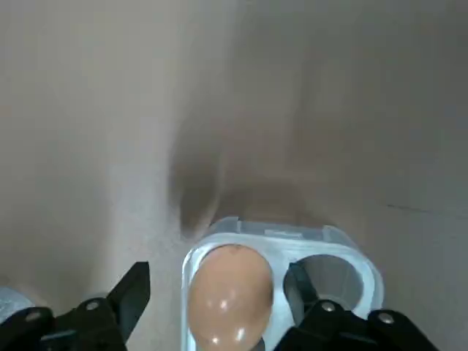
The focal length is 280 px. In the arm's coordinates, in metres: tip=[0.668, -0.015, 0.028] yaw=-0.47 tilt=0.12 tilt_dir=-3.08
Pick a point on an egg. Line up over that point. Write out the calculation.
Egg: pixel (227, 300)
Where the gripper would land: (220, 271)
Gap right in the image ≈ 0.009 m
Gap up in the image ≈ 0.005 m (measured parallel to the ground, though from here the point appears below the landing spot)
Image right, in the arm's axes = (cos(yaw), sin(yaw)) = (cos(-0.47), sin(-0.47)) = (0.892, -0.453)
Image up, in the arm's axes = (-sin(yaw), cos(yaw)) = (0.453, 0.892)
Move = gap right × image right + gap up × image up = 0.009 × (0.892, -0.453) + 0.005 × (0.453, 0.892) = (0.010, 0.000) m
Target = tip + move = (0.668, -0.015) + (0.010, 0.000) = (0.678, -0.015) m
Distance to move = √(0.010² + 0.000²) = 0.010 m
Lined up already (within 0.02 m)? 0.010 < 0.02, so yes
